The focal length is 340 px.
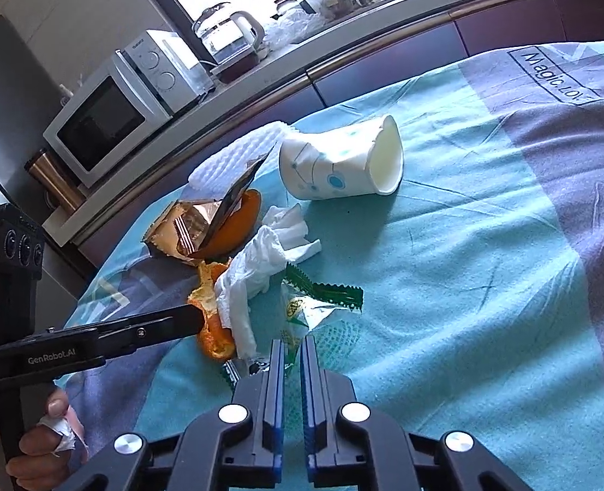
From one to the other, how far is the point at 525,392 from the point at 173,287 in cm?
27.2

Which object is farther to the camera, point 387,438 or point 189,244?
point 189,244

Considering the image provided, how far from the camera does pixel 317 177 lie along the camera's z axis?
0.706 feet

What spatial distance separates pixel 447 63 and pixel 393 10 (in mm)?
156

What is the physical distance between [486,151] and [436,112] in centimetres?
9.3

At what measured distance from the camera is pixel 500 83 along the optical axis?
0.823ft

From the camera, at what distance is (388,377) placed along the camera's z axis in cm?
11.8

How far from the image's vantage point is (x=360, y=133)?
0.217m

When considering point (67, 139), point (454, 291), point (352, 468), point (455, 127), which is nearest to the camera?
point (352, 468)

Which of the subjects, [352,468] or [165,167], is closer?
[352,468]

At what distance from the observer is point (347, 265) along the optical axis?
0.189m

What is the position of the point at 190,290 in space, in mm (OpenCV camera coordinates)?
(-91, 36, 260)

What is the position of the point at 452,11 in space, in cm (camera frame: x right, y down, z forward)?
(31.3, -48.6, 51.5)

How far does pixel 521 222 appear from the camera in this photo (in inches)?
5.53

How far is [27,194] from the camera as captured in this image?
0.686m

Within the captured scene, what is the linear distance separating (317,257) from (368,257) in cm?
3.6

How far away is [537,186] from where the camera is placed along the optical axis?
152mm

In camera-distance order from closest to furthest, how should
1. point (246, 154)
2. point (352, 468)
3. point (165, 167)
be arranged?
point (352, 468)
point (246, 154)
point (165, 167)

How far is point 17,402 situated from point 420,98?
0.412m

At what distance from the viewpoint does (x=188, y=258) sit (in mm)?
287

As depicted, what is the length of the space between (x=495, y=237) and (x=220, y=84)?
88.0cm

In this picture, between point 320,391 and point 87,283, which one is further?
point 87,283

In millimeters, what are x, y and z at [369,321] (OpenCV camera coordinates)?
(32, 35, 153)
